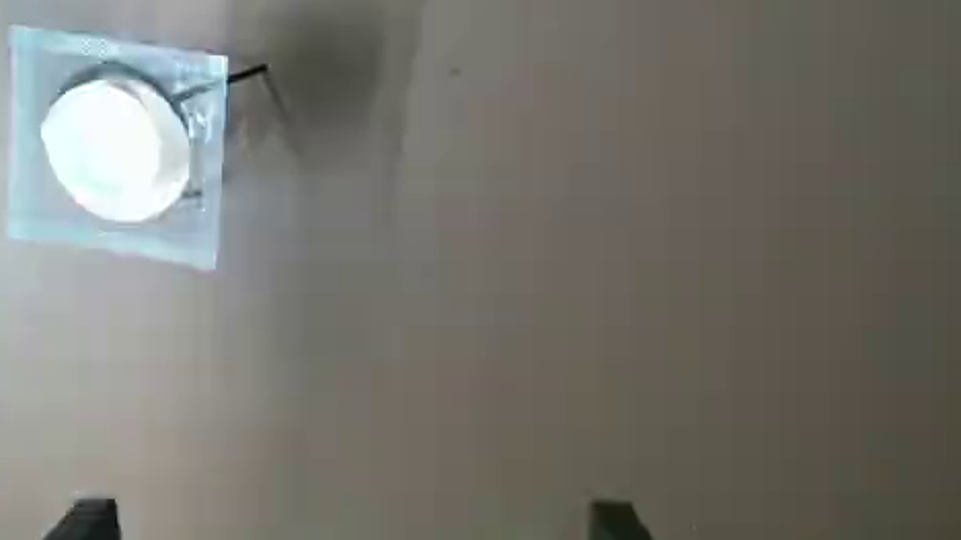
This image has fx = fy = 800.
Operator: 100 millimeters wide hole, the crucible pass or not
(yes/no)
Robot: Yes
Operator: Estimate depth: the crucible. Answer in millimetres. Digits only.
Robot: 448
